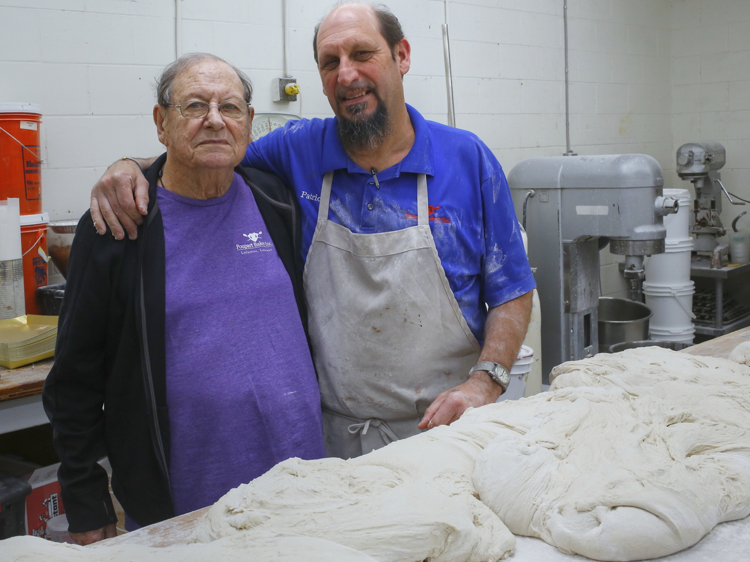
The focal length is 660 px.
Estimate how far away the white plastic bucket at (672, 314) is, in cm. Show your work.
Edge pixels: (668, 285), (668, 340)
Real size ~ 30.0 cm
Size in the image = 340 - 285 = 55 px
Distance from the camera = focal length * real size / size in the image = 660 * 30.0 / 55 = 360.0 cm
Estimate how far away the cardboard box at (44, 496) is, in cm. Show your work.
Edge pixels: (42, 467), (45, 537)
Real size ~ 22.3 cm
Size in the image = sqrt((45 - 42)**2 + (537 - 467)**2) = 70 px
Distance from the camera = focal length * real size / size in the image = 660 * 22.3 / 70 = 210.3 cm
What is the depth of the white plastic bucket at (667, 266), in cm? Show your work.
Edge pixels: (644, 268), (690, 268)
Real size ~ 24.8 cm
Size in the image = 690 - 644 = 46 px
Distance from the camera = focal length * real size / size in the image = 660 * 24.8 / 46 = 355.8 cm
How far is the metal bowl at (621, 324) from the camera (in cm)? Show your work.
Edge pixels: (607, 296), (607, 351)
Real size ~ 27.1 cm
Size in the image = 351 - 296 = 55 px
Distance from the camera = focal length * real size / size in the image = 660 * 27.1 / 55 = 325.2 cm
